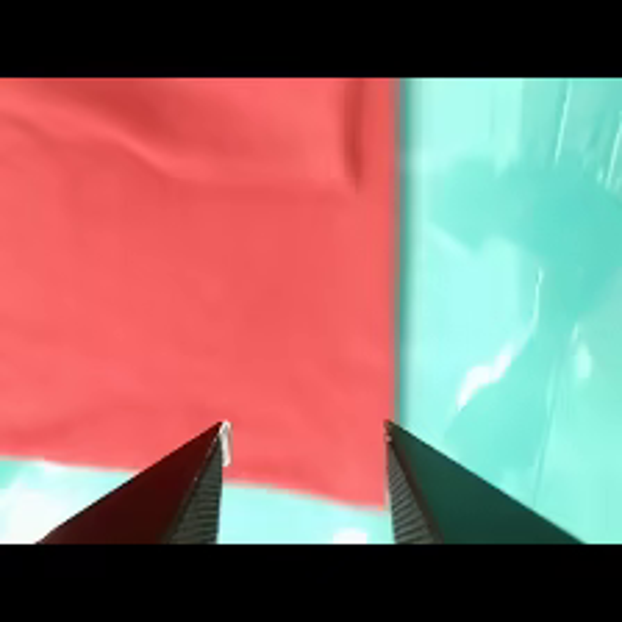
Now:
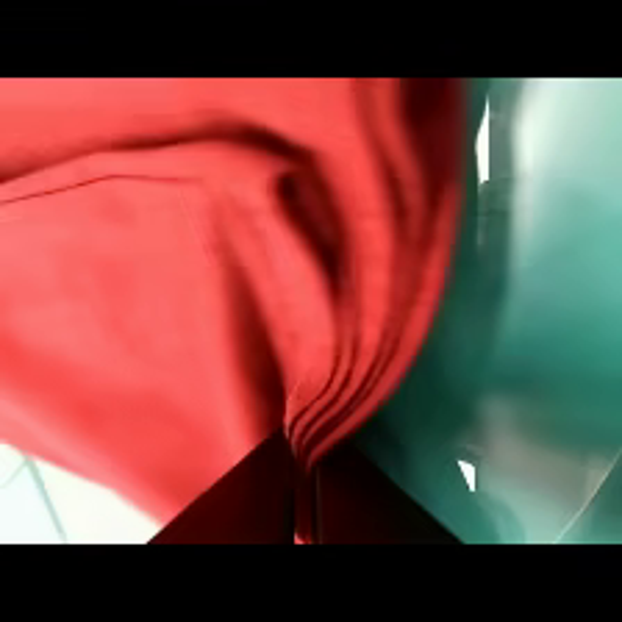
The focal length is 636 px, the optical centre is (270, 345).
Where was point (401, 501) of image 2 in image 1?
on the gripper
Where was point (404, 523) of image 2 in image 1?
on the gripper
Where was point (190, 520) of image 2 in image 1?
on the gripper
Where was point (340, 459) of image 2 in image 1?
on the gripper
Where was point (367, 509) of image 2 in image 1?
on the gripper
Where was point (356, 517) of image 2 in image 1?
on the gripper
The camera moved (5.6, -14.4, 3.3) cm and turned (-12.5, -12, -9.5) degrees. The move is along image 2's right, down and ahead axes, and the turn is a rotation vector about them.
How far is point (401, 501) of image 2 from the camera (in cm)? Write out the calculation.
Match in image 1: it moves with the camera, so can't triangulate
Depth by eye ~ 11.9 cm
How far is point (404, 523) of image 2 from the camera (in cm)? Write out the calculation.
Match in image 1: it moves with the camera, so can't triangulate
Depth by eye ~ 11.0 cm
